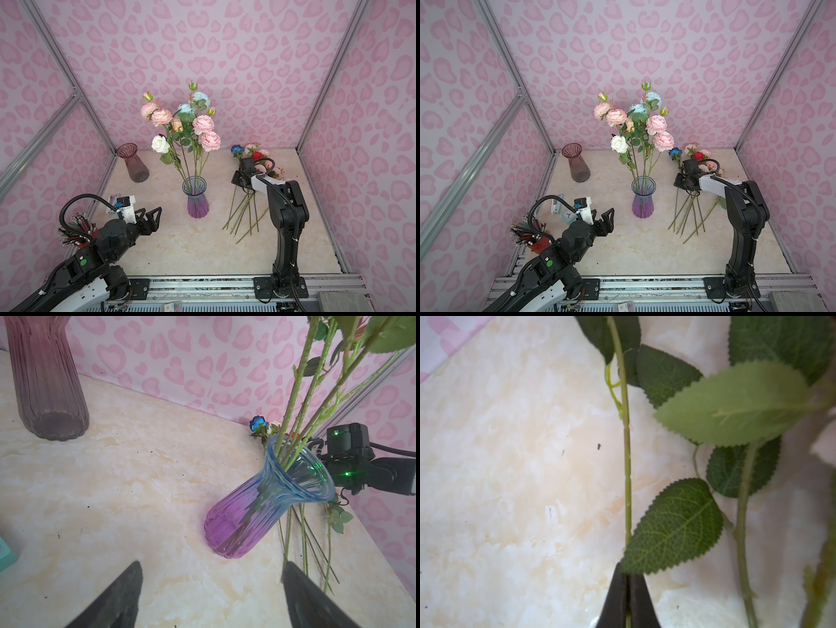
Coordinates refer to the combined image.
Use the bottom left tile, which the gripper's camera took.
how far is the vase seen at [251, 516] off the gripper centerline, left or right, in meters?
Right 0.064 m
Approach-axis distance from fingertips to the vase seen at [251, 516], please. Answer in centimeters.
Roughly 14.7 cm
